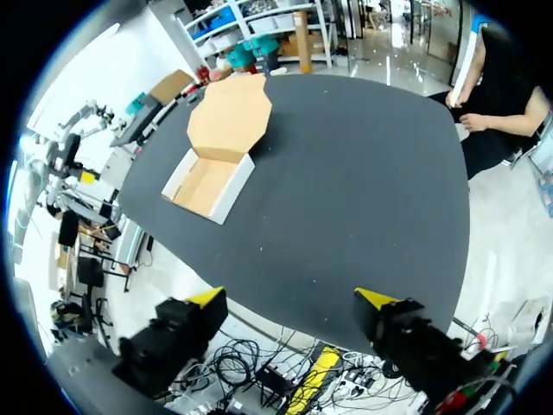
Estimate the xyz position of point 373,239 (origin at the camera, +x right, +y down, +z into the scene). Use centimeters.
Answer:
(13.2, 2.8, 26.1)

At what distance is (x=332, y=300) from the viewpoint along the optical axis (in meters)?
0.245

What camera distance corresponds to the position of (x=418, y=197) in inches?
10.37

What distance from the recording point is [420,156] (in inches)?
11.33

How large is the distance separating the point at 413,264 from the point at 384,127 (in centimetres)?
30.0

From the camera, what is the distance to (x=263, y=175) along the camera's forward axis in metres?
0.351

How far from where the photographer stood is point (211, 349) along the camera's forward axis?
84.5cm

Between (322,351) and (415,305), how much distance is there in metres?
0.976

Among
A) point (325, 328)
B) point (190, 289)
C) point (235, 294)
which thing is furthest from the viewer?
point (190, 289)

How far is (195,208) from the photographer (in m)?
0.366

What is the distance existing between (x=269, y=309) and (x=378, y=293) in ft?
0.559

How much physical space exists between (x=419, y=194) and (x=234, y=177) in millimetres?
346

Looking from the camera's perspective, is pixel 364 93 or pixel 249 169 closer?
pixel 249 169

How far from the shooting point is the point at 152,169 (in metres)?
0.498

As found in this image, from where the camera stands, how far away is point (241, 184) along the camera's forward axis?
1.139ft

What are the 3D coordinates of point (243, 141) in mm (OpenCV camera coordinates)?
(-92, -160, 326)

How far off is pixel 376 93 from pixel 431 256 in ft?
1.492

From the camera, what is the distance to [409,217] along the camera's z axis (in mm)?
257

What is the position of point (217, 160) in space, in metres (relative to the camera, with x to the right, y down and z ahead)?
(-0.175, -0.150, 0.398)

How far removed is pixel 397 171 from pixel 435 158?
121 millimetres

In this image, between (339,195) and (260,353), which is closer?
(339,195)

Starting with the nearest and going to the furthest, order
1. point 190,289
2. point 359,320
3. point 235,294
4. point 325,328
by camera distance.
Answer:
1. point 359,320
2. point 325,328
3. point 235,294
4. point 190,289

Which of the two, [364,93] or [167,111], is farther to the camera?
[167,111]
